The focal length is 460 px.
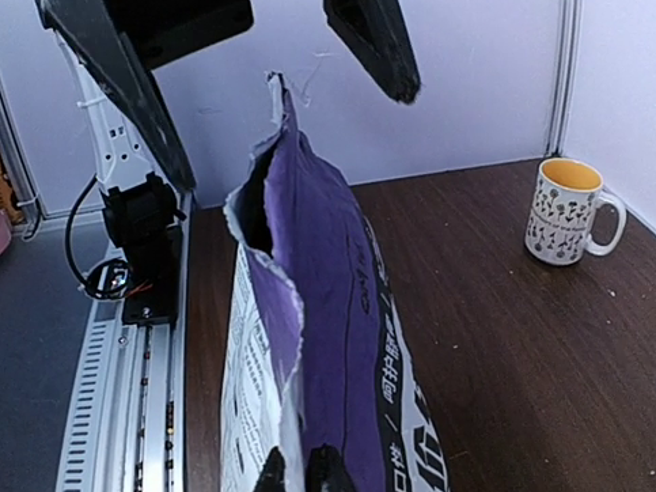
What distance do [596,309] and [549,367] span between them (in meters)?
0.123

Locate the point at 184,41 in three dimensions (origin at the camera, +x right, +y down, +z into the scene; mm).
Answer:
(-59, -84, 171)

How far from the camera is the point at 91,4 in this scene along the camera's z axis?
0.114 m

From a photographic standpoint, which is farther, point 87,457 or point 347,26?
point 87,457

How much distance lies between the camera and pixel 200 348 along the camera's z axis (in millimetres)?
494

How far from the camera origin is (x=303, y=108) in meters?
0.729

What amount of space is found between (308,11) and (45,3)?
0.604 m

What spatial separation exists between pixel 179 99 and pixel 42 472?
0.560 metres

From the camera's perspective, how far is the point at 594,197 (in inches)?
19.66

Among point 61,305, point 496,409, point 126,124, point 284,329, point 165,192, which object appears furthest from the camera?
point 61,305

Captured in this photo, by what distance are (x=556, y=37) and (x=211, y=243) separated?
73.0cm

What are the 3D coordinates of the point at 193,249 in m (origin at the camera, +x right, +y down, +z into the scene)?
(-0.192, 0.006, 0.643)

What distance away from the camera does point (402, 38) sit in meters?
0.135

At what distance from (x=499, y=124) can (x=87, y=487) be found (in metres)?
0.857

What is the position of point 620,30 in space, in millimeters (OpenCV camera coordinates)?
(504, -352, 616)

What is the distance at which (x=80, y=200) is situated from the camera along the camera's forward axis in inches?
23.29

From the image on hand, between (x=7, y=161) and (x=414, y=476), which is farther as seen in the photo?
(x=7, y=161)

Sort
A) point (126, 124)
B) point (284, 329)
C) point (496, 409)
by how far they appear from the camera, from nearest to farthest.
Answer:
point (284, 329) → point (496, 409) → point (126, 124)

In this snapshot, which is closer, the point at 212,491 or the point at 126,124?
the point at 212,491

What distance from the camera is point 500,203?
0.699 m

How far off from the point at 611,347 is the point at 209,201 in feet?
2.155

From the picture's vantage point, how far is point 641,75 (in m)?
0.599

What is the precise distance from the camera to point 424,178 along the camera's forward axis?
0.773 m
